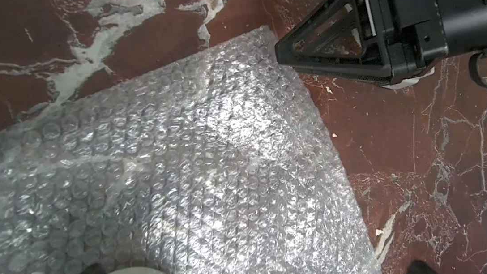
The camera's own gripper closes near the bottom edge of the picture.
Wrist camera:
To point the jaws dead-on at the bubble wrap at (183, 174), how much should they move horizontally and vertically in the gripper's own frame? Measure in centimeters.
Left 5.1 centimetres / down 5.2 centimetres.
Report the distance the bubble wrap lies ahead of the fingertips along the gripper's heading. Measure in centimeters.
10.9 centimetres.
